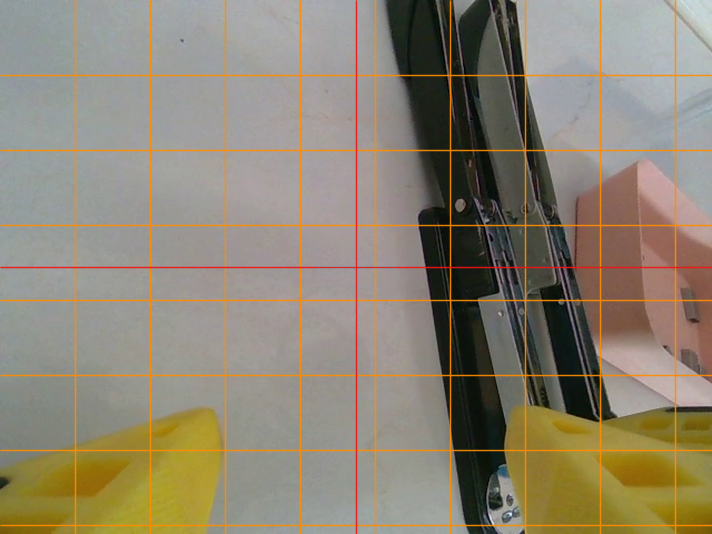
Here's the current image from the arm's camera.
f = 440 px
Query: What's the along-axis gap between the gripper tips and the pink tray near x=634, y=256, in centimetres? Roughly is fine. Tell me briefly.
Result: The pink tray near x=634, y=256: 15 cm.
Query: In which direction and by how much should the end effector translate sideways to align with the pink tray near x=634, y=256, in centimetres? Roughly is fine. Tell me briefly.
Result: It comes to 15 cm to the right.
